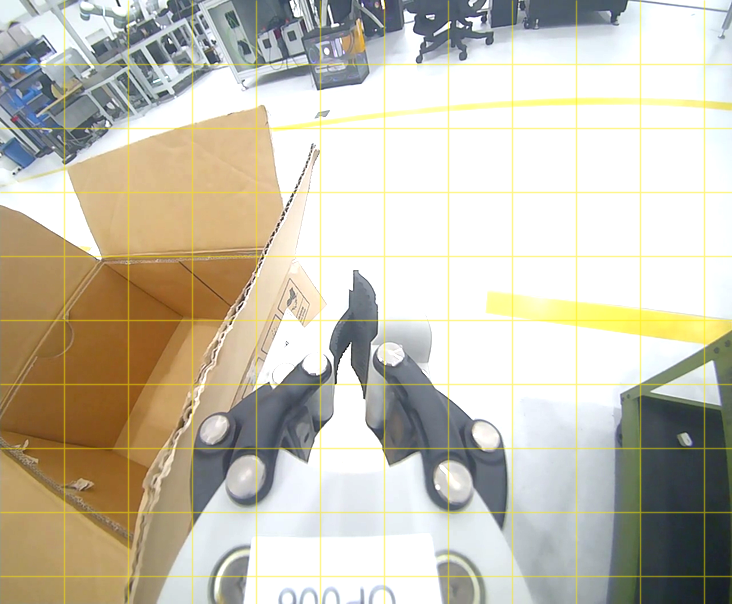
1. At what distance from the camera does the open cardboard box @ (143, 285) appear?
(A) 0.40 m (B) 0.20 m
(A)
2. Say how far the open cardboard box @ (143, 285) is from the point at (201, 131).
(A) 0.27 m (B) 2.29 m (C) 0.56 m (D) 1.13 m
(A)
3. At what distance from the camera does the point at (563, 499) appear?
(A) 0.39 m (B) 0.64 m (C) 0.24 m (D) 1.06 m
(B)
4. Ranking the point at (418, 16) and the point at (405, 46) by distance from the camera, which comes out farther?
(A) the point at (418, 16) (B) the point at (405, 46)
(B)
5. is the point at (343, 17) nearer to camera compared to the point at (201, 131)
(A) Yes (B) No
(B)
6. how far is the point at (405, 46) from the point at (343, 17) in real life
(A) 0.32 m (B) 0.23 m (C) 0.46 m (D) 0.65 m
(D)
